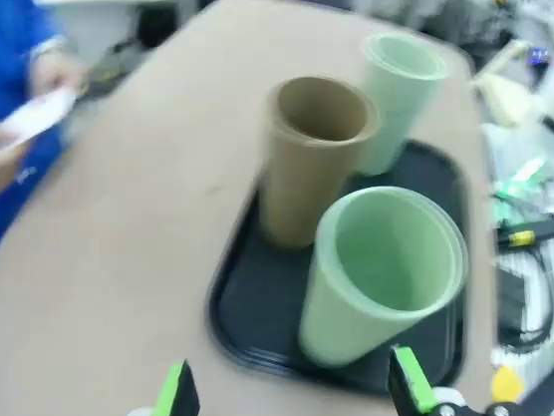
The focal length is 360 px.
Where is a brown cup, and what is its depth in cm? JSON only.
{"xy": [324, 121], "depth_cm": 31.3}
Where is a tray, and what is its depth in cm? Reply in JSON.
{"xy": [257, 292], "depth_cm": 34.8}
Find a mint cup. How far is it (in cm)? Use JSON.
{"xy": [391, 262], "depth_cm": 26.2}
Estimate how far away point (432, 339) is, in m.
0.344
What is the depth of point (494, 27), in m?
1.564
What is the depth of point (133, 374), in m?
0.293
